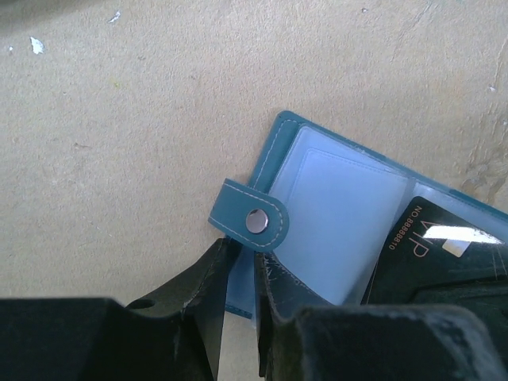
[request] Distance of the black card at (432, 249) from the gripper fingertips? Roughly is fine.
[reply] Around 9 centimeters, I'd say.
